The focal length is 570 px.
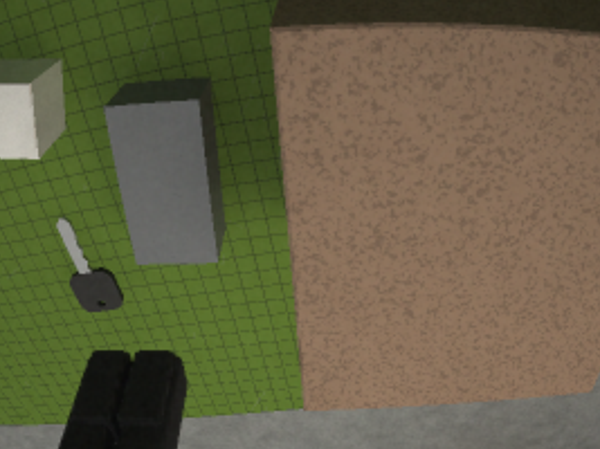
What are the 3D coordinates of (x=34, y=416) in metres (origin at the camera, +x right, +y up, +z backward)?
(-0.163, -0.114, -0.306)

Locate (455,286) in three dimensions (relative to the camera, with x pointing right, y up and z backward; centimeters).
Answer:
(3.6, -1.4, -12.7)

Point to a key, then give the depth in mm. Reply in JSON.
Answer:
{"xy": [86, 277], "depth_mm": 244}

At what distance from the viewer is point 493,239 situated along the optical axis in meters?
0.12

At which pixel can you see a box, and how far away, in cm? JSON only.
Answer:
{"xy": [466, 178], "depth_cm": 11.2}

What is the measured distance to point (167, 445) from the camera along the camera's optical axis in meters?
0.09

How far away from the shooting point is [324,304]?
130 millimetres

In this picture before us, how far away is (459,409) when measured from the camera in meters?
1.54

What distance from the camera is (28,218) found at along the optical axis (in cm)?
23.1

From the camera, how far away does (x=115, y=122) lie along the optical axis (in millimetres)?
182

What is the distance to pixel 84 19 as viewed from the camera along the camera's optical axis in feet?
0.61

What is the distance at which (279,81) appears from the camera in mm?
102

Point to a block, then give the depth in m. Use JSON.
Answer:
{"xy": [169, 169], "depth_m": 0.192}
